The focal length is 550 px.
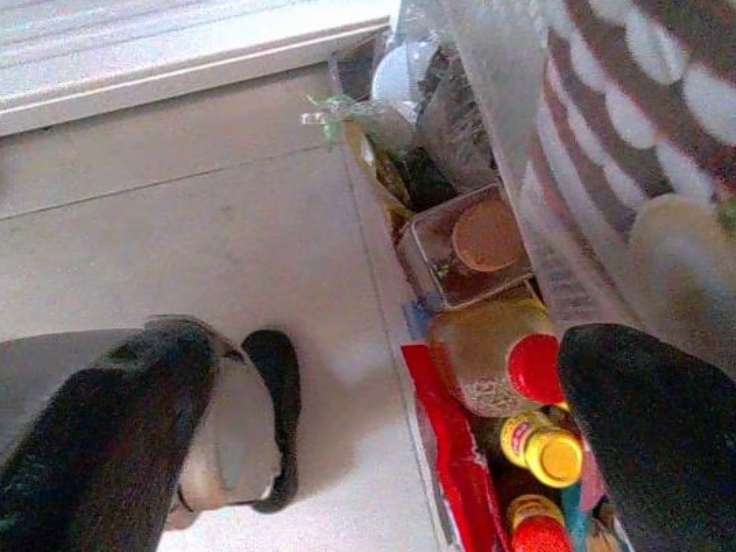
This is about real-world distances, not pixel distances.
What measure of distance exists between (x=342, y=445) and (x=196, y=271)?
0.257 meters

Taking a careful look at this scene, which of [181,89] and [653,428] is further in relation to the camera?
[181,89]

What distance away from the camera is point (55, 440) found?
0.208ft

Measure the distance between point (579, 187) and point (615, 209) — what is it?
0.054 feet

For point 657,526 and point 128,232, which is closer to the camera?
point 657,526

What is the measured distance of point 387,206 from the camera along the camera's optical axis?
418 millimetres

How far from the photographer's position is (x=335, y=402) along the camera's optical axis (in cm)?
62.8

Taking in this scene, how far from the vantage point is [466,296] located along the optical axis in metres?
0.352

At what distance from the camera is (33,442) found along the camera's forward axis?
2.48 inches

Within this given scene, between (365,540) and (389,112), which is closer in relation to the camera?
(389,112)

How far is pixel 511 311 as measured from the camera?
1.117ft

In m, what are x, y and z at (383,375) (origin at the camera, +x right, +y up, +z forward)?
(0.018, -0.114, 0.630)

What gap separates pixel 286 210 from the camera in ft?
2.070

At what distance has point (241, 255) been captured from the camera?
2.069ft

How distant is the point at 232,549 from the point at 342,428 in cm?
18.2

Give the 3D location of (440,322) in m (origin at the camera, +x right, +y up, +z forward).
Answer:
(0.048, -0.031, 0.365)

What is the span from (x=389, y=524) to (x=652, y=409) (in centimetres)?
60.2

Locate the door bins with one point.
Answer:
(499, 136)
